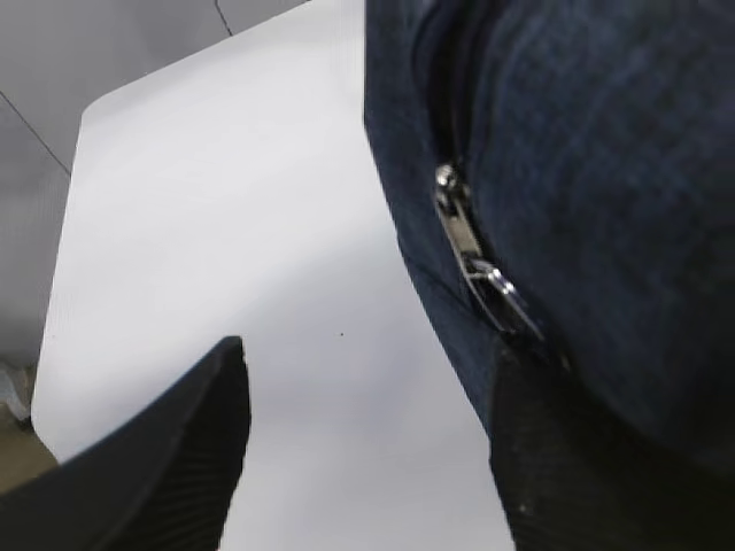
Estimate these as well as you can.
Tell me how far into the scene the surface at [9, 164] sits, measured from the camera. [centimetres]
113.1 cm

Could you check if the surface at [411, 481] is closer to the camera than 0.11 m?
no

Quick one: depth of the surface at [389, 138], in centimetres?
12.1 cm

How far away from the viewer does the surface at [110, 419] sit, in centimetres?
27.7 cm

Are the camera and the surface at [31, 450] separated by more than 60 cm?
yes

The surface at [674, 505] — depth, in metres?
0.063 m

